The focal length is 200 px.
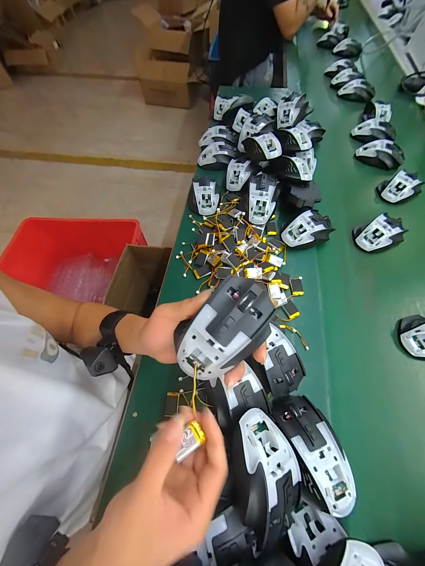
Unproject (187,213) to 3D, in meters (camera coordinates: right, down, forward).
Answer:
(-0.058, -0.164, 0.478)

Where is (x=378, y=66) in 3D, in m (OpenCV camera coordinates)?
(0.775, -1.015, 0.948)

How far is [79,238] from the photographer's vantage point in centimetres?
106.3

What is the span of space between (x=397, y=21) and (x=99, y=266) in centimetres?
197.4

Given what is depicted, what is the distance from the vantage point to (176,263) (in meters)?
0.424

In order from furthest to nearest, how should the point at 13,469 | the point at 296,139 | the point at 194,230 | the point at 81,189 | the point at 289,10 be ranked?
the point at 81,189 → the point at 289,10 → the point at 296,139 → the point at 194,230 → the point at 13,469

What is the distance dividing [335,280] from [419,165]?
0.571 m

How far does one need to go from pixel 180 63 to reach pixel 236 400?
266.2 centimetres

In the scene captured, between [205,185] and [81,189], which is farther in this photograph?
[81,189]

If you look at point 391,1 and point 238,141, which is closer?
point 238,141

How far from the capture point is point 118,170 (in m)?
1.714

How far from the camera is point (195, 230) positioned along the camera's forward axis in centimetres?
43.8

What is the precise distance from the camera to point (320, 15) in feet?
3.301

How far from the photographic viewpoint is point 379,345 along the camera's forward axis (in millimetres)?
367

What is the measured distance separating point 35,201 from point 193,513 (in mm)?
2204

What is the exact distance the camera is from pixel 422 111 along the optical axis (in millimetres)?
700

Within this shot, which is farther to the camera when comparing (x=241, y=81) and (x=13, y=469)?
(x=241, y=81)

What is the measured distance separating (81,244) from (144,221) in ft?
1.979

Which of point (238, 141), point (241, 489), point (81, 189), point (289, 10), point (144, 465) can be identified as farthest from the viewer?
point (81, 189)

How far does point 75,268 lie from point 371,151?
1412 mm

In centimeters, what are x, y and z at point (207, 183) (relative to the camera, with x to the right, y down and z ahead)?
(-1.1, -23.0, 47.0)

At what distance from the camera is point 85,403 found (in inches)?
10.97

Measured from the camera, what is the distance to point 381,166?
55.9 centimetres
